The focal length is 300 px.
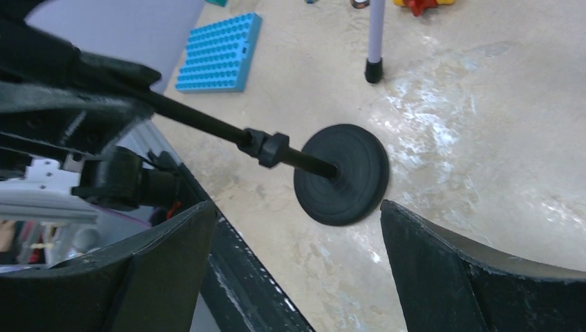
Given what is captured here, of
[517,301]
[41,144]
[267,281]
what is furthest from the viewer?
[267,281]

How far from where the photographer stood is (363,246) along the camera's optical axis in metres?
0.307

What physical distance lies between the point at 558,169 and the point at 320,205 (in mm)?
207

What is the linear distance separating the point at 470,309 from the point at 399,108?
0.875 ft

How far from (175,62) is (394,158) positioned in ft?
1.950

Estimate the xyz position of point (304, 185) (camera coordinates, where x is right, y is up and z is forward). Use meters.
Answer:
(0.007, -0.018, 0.350)

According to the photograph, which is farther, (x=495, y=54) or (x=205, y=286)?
(x=205, y=286)

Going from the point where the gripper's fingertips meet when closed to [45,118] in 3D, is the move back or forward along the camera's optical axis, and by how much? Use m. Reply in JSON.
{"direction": "forward", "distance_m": 0.029}

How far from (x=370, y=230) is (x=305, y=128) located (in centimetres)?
15.3

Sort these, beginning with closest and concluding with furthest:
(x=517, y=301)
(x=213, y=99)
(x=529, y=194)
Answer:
(x=517, y=301), (x=529, y=194), (x=213, y=99)

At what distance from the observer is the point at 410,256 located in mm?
110

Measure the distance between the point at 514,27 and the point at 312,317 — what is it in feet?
1.123

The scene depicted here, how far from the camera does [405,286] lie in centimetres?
11.4

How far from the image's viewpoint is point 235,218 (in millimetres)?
435

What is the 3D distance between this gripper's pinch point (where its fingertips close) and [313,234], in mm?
206

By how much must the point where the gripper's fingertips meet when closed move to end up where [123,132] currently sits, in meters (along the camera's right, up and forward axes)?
(-0.108, 0.050, 0.038)

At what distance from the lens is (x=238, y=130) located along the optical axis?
0.208 metres

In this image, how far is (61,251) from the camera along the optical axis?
93.5 centimetres

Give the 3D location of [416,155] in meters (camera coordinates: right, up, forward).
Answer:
(0.115, 0.014, 0.292)

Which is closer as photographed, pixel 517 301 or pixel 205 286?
pixel 517 301

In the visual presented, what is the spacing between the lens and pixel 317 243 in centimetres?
34.2

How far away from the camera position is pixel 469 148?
0.866 ft

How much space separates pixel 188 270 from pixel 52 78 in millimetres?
106

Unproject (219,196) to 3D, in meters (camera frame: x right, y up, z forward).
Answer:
(-0.123, -0.041, 0.468)

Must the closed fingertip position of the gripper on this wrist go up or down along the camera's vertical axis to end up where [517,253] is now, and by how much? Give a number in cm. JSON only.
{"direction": "down", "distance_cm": 3.8}

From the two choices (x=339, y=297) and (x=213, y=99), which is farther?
(x=213, y=99)

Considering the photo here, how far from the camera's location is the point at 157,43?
0.650 m
